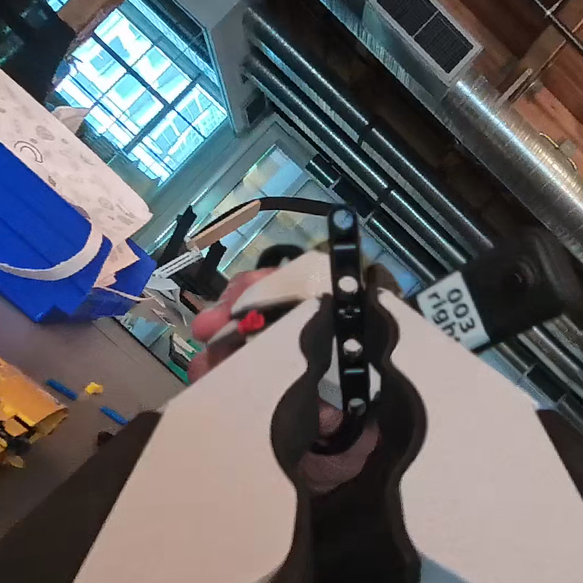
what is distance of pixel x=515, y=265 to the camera Approx. 0.276 m.
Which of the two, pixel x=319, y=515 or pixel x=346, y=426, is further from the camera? Pixel x=319, y=515.
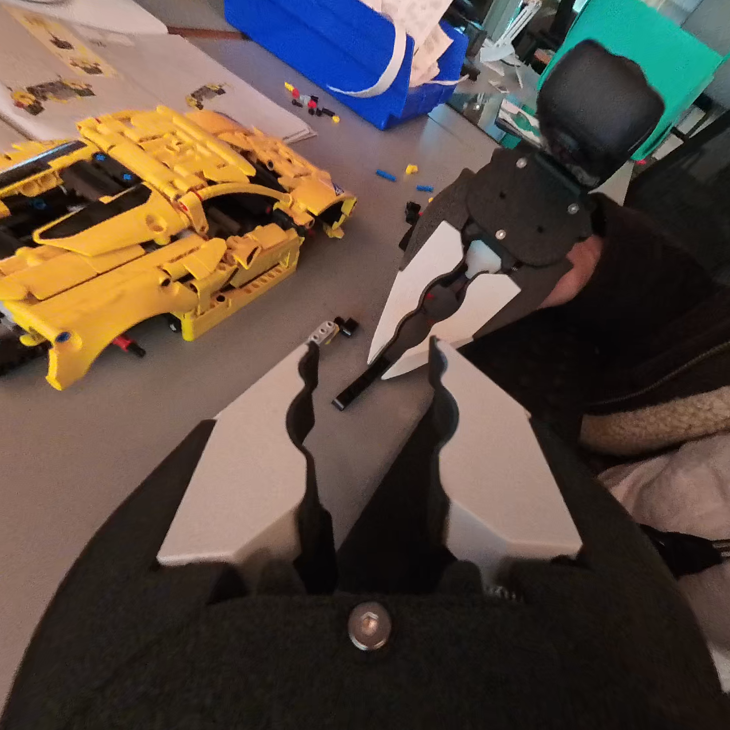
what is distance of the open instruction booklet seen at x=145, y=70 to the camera Approx. 0.357 m.
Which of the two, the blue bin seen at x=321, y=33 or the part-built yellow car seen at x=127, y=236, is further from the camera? The blue bin.
